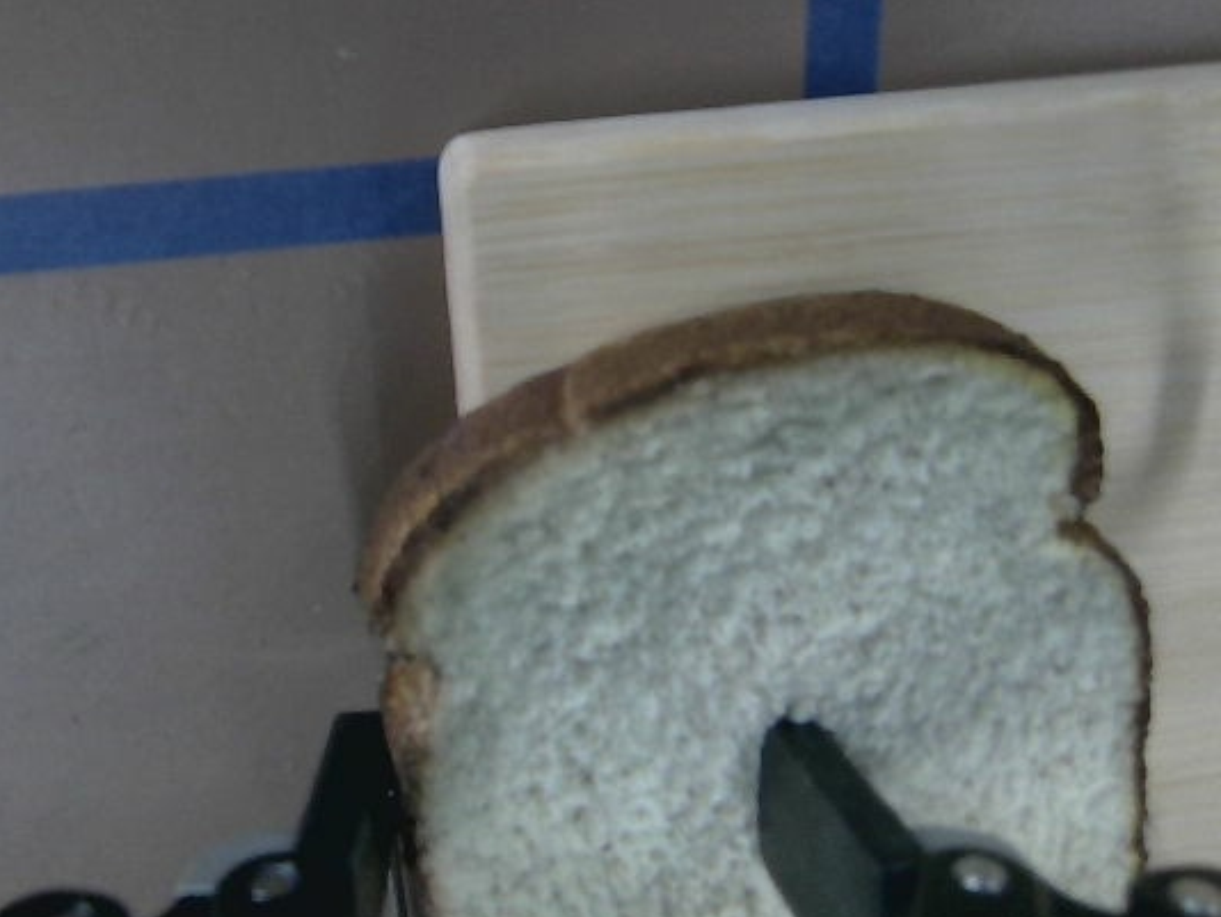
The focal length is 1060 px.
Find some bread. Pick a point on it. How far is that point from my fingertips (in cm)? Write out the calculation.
Where the fingertips would meet: pixel (572, 765), depth ≈ 16.0 cm
Bread: pixel (801, 508), depth ≈ 12.8 cm
Ahead = object depth − fingertip depth = 12.8 − 16.0 = -3.2 cm
Right of the fingertips ≈ 2.5 cm
Down from the fingertips ≈ -4.2 cm
Distance = √(ahead² + right² + down²) = √((-3.2)² + 2.5² + (-4.2)²) = 5.8 cm
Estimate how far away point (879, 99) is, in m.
0.138
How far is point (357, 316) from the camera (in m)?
0.146
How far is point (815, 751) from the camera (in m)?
0.138
